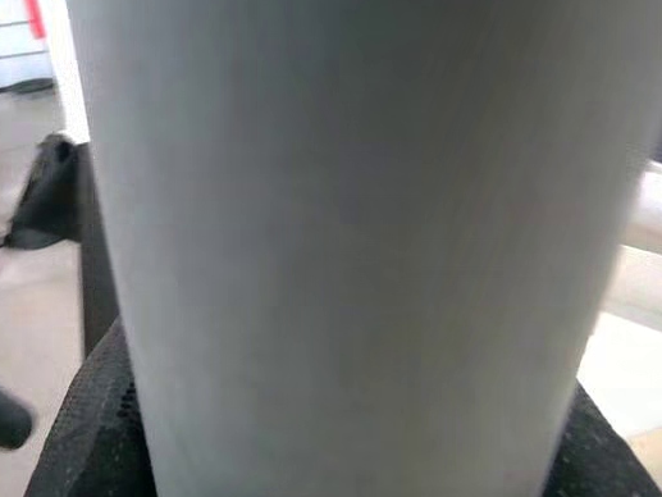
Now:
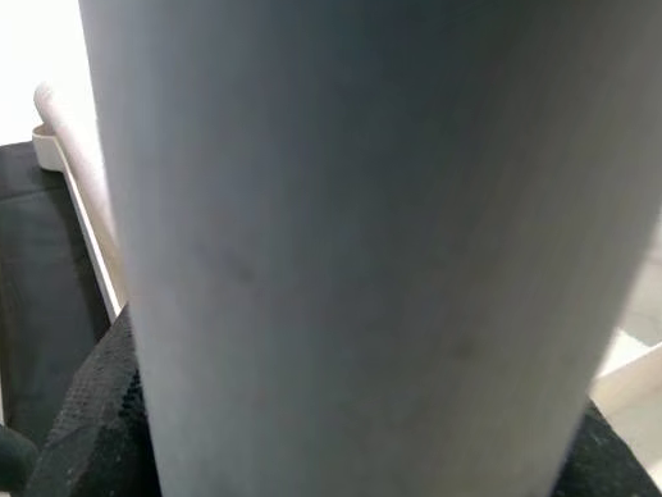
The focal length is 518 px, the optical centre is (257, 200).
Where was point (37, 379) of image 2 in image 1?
hidden
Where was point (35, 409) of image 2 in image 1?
hidden
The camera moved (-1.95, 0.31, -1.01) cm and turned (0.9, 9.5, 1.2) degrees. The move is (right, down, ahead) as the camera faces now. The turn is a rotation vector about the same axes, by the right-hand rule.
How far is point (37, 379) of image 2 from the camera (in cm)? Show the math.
In image 1: hidden, so can't triangulate
Depth: about 31.5 cm
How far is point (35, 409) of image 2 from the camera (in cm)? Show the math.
In image 1: hidden, so can't triangulate
Depth: about 29.8 cm
